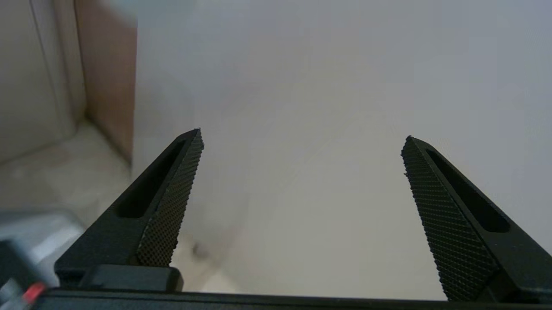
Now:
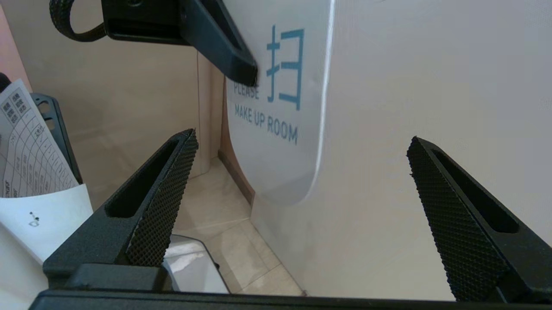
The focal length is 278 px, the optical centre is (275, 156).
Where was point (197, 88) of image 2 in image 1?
[39, 32]
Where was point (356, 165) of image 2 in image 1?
[225, 115]
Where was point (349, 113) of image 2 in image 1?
[213, 63]
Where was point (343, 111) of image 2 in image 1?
[207, 61]
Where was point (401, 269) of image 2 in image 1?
[271, 206]
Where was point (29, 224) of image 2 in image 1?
out of view
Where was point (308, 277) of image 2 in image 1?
[197, 230]
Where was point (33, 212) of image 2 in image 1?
out of view
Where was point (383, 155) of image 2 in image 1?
[246, 104]
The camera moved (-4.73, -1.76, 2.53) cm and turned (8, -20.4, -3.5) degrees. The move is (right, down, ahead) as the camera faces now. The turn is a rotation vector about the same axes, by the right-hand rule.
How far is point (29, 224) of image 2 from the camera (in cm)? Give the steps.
Same point in image 1: out of view, so can't triangulate
Estimated depth ≈ 15.7 cm
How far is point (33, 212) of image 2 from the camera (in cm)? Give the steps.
Same point in image 1: out of view, so can't triangulate
Estimated depth ≈ 15.3 cm
